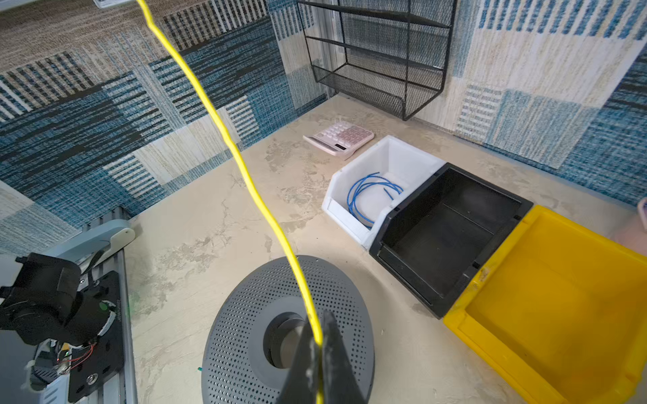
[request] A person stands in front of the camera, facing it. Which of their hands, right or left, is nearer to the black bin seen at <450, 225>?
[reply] Left
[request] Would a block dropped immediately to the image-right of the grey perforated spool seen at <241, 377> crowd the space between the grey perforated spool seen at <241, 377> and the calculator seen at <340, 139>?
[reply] Yes
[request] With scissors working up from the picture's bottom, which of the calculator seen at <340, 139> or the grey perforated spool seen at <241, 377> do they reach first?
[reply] The grey perforated spool
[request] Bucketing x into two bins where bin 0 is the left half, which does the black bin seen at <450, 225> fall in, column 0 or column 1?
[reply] Column 1
